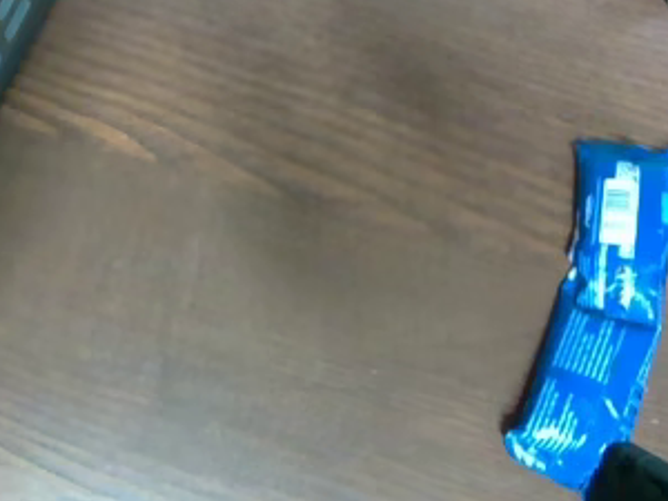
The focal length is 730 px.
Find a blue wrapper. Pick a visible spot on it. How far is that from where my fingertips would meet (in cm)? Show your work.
Where the fingertips would meet: pixel (231, 481), depth ~ 9.5 cm
Blue wrapper: pixel (606, 321), depth ~ 37.5 cm
Forward = object depth - fingertip depth = 37.5 - 9.5 = 28.0 cm
Right of the fingertips ~ 19.3 cm
Down from the fingertips ~ 1.6 cm
Total distance = sqrt(forward**2 + right**2 + down**2) = sqrt(28.0**2 + 19.3**2 + 1.6**2) = 34.0 cm
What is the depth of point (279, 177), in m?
0.419
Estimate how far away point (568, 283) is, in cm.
39.4
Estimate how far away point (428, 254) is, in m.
0.408
